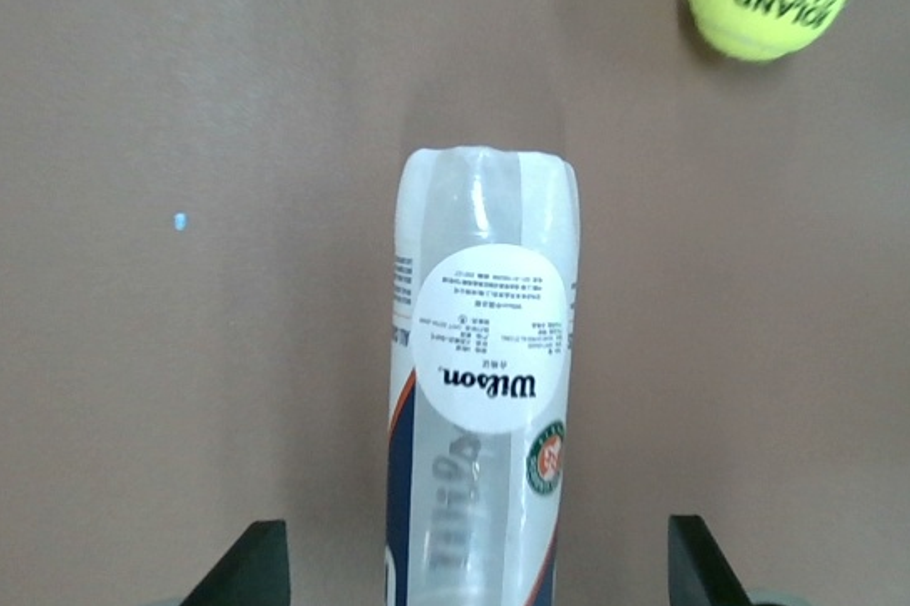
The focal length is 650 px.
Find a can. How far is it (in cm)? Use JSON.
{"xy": [486, 216], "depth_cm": 23.2}
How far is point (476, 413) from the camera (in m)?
0.24
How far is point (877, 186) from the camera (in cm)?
35.5
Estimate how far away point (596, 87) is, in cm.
30.5
